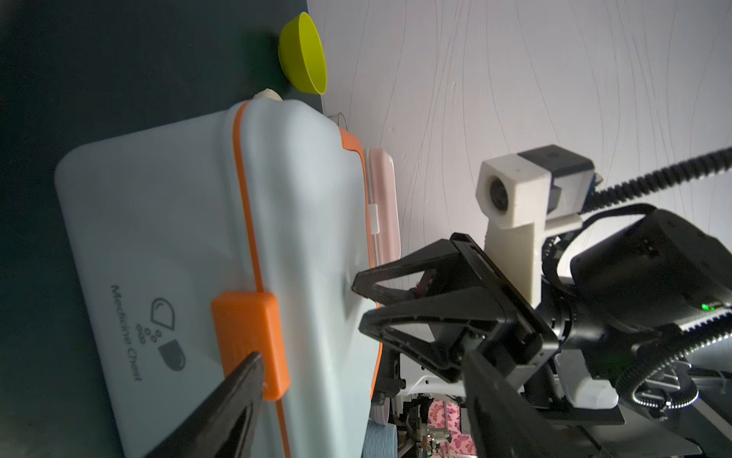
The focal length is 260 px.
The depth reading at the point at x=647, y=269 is fifteen centimetres.
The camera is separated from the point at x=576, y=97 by fifty-four centimetres.
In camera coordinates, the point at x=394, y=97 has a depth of sixty centimetres.
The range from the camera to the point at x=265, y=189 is eleven centimetres.
